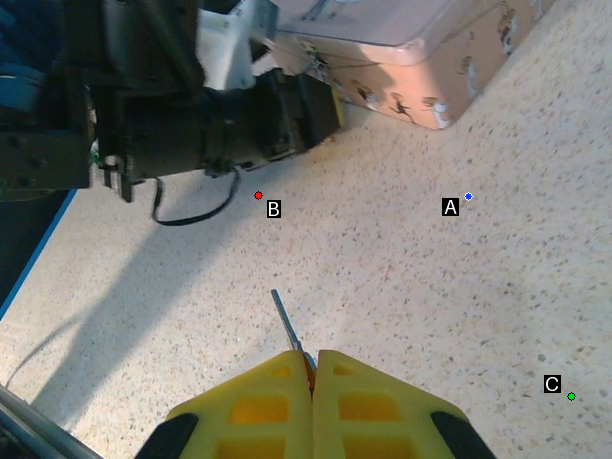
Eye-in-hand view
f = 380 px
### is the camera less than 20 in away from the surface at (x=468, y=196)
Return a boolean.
true

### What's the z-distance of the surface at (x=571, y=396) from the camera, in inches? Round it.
~7 in

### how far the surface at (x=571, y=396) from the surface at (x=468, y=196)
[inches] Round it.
~5 in

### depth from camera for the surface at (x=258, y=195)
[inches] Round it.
~16 in

